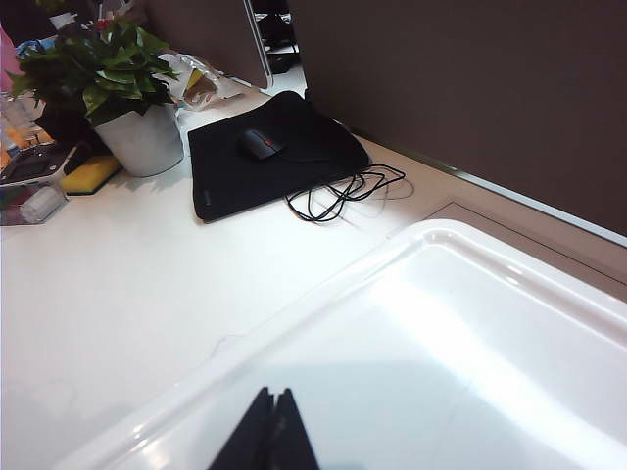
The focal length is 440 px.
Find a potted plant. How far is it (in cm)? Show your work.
Pixel: (103, 77)
Edge pixels: (90, 122), (150, 34)
Size in pixels = √((150 − 90)² + (122 − 34)²) = 107 px
Real size ≈ 18.4 cm
Distance from the camera = focal length × real size / size in pixels = 440 × 18.4 / 107 = 75.7 cm
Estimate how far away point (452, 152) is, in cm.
61.0
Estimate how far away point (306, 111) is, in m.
0.883
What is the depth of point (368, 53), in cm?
64.9
